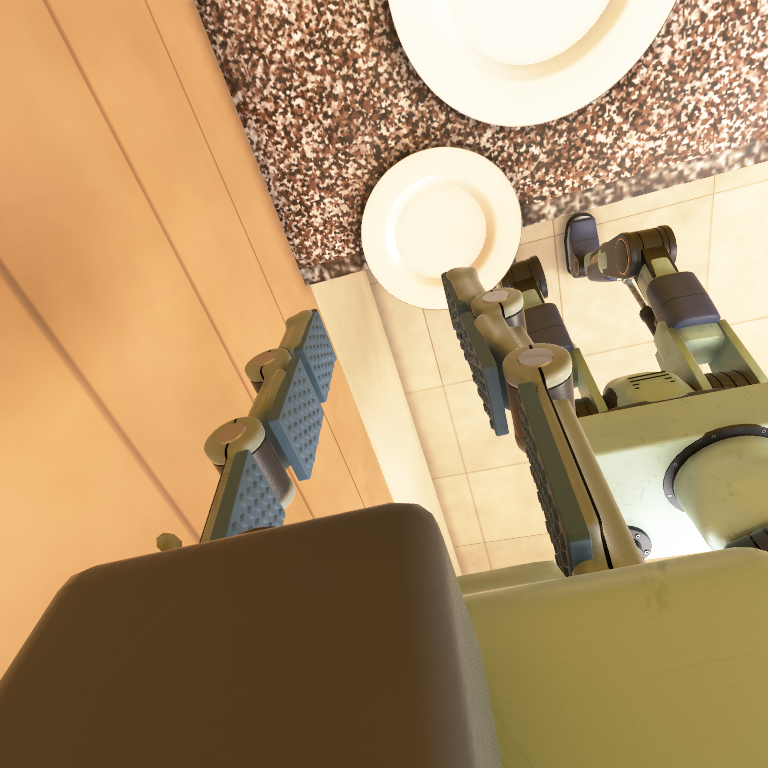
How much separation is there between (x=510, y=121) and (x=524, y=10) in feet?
0.291

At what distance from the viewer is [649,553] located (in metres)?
0.654

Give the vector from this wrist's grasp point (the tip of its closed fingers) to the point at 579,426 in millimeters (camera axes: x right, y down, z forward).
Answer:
(41, 25, -71)

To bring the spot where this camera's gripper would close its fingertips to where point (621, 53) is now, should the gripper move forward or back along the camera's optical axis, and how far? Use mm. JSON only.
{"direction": "forward", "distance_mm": 255}

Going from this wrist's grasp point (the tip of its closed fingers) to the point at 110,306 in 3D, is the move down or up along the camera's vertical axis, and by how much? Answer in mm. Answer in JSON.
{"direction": "up", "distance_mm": 26}

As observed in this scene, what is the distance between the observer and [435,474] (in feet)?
6.501

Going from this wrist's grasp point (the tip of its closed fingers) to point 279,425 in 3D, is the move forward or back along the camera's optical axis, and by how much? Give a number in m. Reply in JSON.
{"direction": "back", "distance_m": 0.045}

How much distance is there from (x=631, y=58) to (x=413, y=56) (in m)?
0.201

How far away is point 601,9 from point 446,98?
0.152m

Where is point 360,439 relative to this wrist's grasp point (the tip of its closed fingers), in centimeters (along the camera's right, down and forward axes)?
(-3.5, 9.6, 50.3)

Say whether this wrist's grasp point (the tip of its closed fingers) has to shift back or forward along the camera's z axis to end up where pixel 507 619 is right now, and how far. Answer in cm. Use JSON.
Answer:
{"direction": "back", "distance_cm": 12.6}

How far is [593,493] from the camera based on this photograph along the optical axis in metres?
0.083

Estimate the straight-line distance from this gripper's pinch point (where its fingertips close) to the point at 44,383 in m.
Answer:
0.152

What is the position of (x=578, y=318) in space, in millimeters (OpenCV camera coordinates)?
(660, -222, 1576)

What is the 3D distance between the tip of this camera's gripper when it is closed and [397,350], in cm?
151.1

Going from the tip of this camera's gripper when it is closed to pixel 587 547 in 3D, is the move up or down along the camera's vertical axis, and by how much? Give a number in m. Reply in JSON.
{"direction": "down", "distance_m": 0.041}

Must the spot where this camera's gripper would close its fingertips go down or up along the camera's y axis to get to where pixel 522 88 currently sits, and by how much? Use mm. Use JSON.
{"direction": "up", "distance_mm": 268}

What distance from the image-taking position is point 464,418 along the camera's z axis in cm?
182.0

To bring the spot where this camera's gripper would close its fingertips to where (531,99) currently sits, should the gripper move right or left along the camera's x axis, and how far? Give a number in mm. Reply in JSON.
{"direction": "right", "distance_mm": 142}

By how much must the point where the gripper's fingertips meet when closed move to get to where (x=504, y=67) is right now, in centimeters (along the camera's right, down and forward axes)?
(11.4, -28.7, 27.3)
